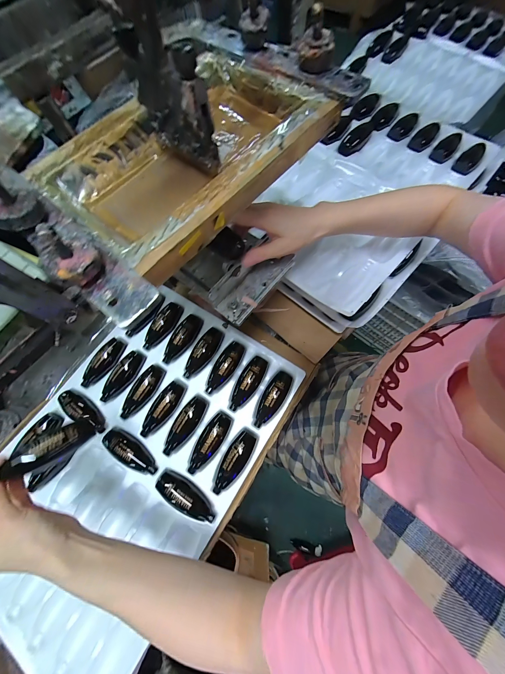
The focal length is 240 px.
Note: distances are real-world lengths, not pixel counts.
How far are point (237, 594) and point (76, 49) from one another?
1.908 ft

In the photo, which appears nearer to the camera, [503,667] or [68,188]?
[503,667]

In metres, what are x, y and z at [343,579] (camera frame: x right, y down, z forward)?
(0.071, 0.190, 0.185)

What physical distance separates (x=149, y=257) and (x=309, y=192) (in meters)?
0.425

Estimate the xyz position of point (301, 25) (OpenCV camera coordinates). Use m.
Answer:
(0.097, -0.622, 0.473)

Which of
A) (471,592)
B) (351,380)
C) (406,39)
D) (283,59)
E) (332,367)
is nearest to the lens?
(471,592)

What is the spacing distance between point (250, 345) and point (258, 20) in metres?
0.381

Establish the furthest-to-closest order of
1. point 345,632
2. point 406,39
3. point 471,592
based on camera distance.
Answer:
point 406,39, point 345,632, point 471,592

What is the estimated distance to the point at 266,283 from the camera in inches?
13.40

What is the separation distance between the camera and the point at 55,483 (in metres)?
0.387

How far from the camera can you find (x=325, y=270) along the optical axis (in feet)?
1.331

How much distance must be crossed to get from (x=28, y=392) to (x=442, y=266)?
105.5 cm

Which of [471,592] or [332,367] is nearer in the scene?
[471,592]

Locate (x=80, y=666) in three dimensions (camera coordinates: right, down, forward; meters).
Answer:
(-0.236, 0.450, 0.323)

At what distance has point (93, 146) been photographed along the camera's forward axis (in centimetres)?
21.1

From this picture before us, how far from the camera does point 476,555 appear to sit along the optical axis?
13.3cm

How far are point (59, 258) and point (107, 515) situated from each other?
1.354 ft

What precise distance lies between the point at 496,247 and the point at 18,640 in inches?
30.49

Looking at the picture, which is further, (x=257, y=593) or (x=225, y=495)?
(x=225, y=495)

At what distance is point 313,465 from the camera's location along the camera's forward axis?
1.581 ft

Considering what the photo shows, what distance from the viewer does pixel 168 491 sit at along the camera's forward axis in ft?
1.205

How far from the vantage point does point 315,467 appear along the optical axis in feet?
1.563

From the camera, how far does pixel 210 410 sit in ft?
1.360
